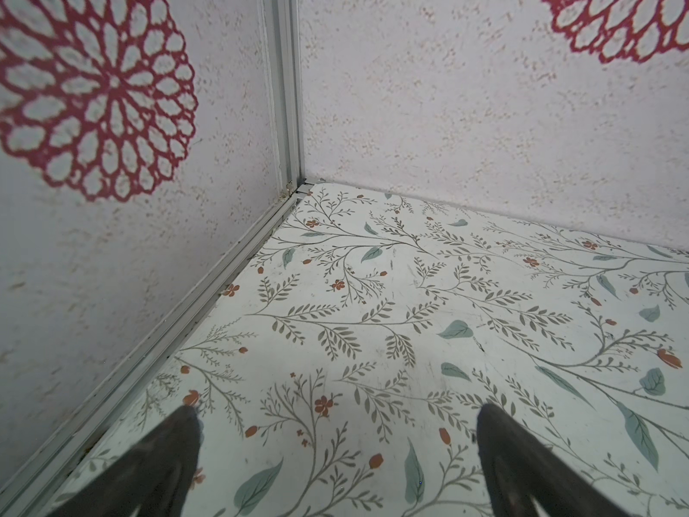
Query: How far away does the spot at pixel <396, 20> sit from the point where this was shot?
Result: Around 35 cm
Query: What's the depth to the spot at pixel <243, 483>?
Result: Around 18 cm
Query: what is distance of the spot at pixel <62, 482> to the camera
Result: Around 18 cm
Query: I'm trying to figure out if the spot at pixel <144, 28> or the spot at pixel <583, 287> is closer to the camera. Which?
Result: The spot at pixel <144, 28>
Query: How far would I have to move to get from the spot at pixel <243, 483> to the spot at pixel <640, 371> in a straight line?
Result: Around 31 cm
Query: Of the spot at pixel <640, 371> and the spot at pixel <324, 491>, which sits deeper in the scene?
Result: The spot at pixel <640, 371>
